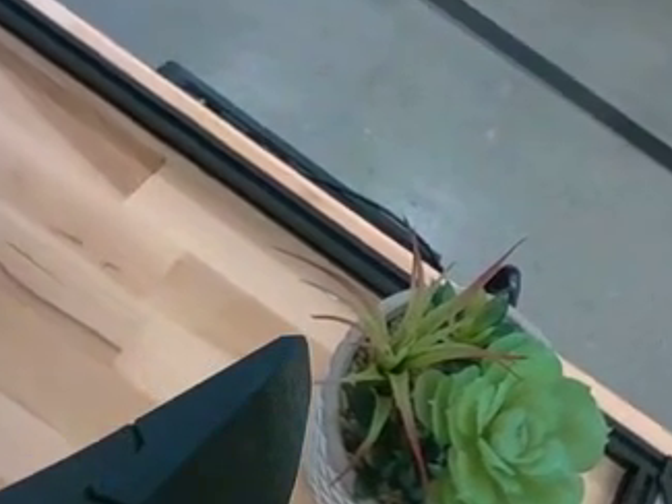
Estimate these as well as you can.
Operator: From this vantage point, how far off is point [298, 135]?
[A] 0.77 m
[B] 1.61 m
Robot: B
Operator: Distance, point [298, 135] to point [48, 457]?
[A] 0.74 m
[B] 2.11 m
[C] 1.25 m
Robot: C
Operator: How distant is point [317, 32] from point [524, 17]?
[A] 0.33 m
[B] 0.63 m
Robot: B
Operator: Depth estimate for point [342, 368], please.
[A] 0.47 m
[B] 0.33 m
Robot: B
